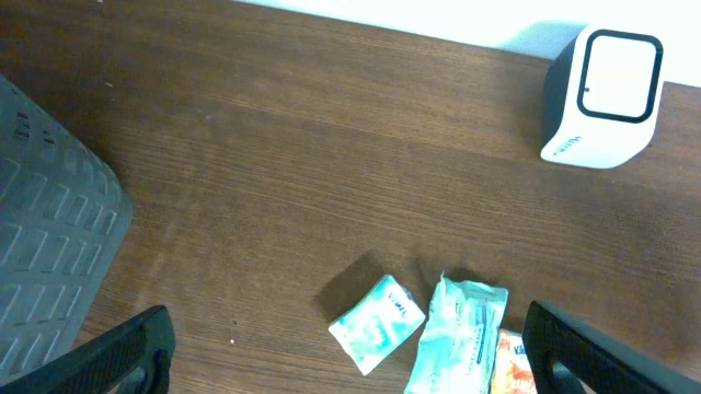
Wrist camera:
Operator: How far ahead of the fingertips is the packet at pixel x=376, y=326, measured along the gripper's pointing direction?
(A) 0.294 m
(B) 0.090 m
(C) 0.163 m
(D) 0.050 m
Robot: C
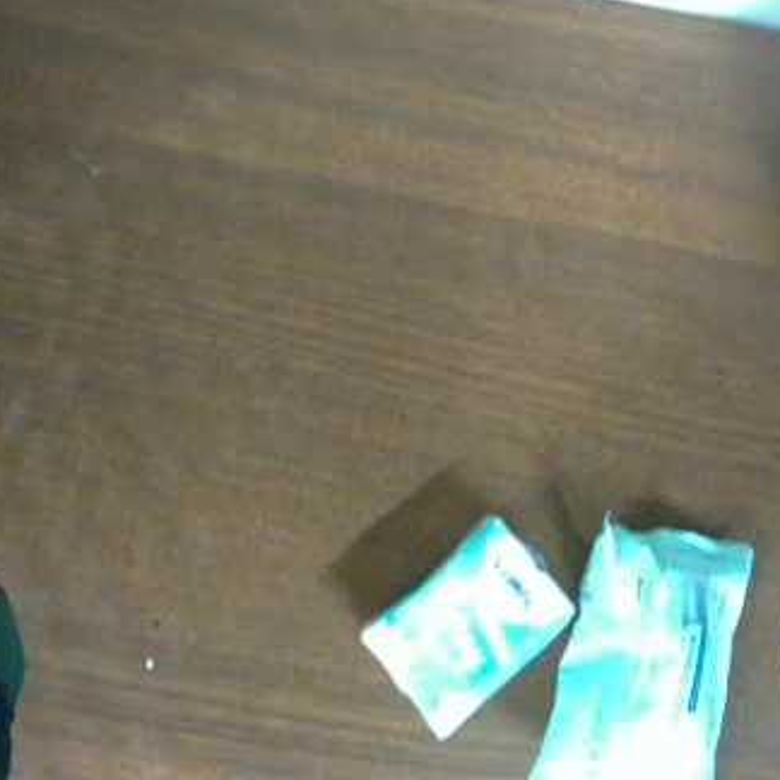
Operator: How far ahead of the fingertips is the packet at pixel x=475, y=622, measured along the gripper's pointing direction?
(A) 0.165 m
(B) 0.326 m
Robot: A
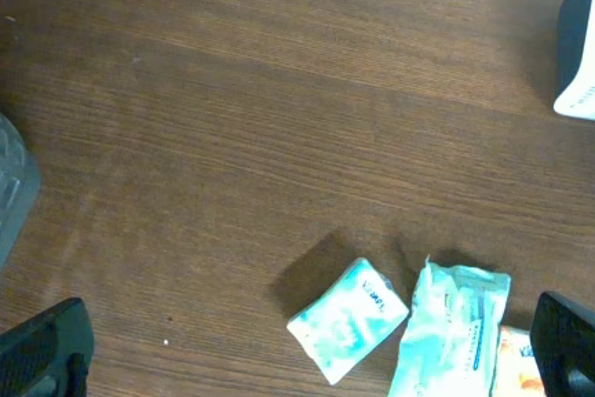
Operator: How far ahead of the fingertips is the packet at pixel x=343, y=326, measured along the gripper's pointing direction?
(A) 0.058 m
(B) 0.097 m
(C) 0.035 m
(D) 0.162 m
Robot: D
